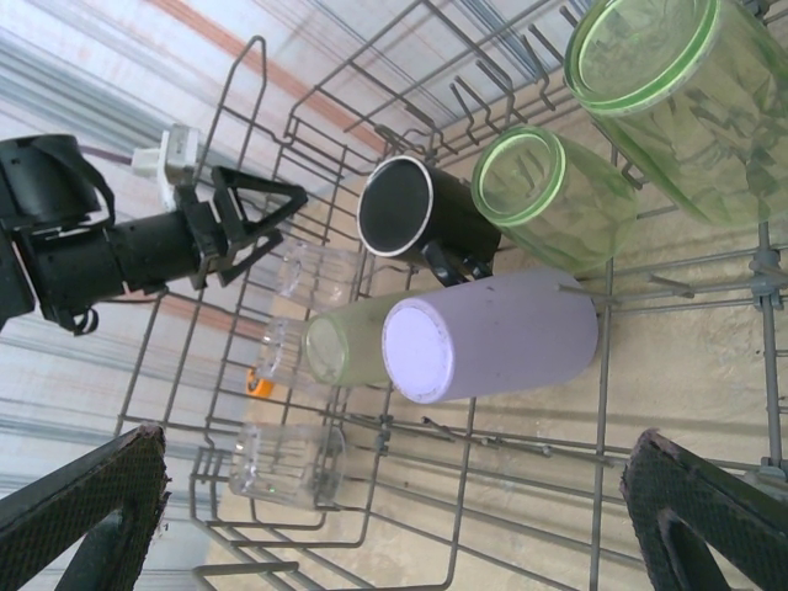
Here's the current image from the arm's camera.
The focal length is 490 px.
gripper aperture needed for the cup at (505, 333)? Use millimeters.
68
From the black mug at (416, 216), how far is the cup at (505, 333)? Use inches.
4.8
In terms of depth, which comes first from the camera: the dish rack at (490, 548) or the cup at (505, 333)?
cup
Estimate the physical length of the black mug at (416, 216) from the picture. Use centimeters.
11.6
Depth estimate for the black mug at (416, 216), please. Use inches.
14.1
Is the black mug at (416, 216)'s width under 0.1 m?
yep
